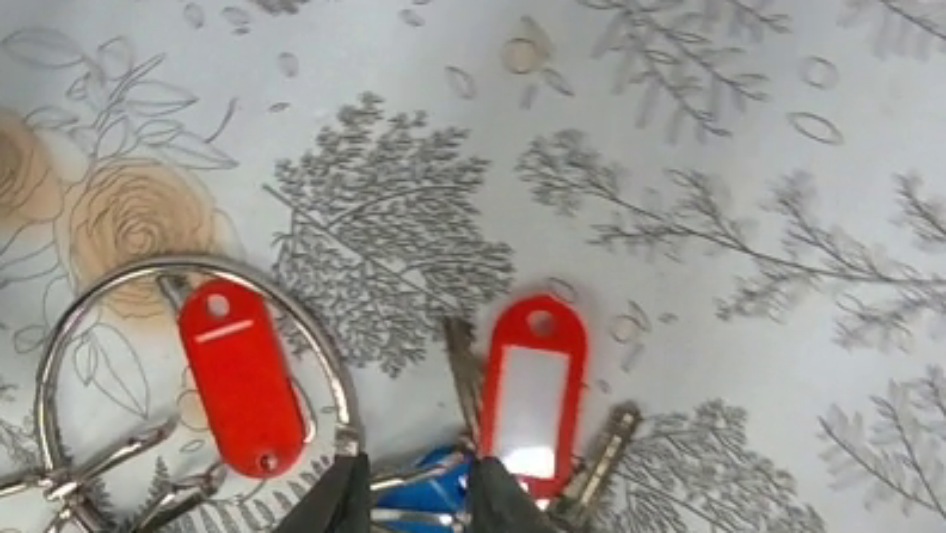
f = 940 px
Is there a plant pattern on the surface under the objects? Yes, the surface is printed with leafy branches and flowers.
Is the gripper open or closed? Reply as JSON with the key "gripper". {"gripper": "open"}
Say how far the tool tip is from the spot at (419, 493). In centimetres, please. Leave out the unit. 7.4
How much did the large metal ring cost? The photo can't show what the ring cost, so I can't tell.
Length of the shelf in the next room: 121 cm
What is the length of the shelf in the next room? 121 cm
